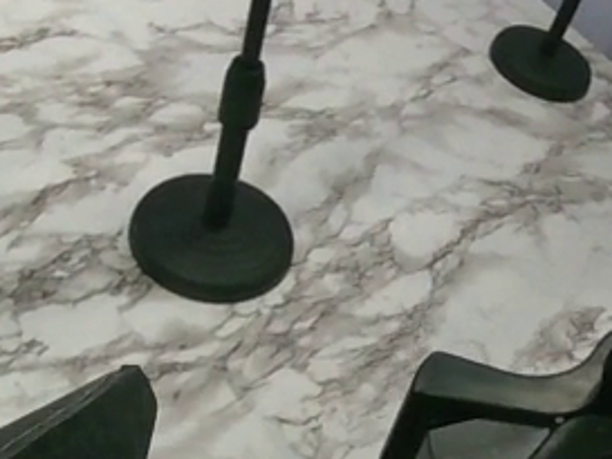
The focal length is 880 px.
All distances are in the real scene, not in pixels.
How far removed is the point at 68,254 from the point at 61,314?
0.164 feet

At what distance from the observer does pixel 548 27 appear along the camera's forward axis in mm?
959

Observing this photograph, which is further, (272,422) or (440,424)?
(272,422)

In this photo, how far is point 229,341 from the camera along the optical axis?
0.57 m

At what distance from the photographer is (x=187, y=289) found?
582mm

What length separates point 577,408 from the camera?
0.20 meters

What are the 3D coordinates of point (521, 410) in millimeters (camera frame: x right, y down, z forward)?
(51, 44, 204)

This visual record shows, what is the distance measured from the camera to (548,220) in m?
0.72

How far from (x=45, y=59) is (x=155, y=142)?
0.379 ft

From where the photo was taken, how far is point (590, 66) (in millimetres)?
895

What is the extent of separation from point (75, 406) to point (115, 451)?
0.01m

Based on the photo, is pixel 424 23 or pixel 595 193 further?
pixel 424 23

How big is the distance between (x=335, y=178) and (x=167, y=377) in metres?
0.23

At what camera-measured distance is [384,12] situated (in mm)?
894

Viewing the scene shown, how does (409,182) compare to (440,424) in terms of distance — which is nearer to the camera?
(440,424)

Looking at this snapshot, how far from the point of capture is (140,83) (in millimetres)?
725

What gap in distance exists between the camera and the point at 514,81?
85.8cm

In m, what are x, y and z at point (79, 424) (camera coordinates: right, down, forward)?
(-0.031, 0.027, 0.126)

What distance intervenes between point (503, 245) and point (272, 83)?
0.24 meters

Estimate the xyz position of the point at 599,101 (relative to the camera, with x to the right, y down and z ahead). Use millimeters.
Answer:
(301, -132, 877)

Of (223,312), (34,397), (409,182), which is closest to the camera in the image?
(34,397)

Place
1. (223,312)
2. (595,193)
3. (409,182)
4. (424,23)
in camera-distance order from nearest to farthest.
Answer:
(223,312), (409,182), (595,193), (424,23)

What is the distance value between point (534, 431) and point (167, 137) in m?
0.52
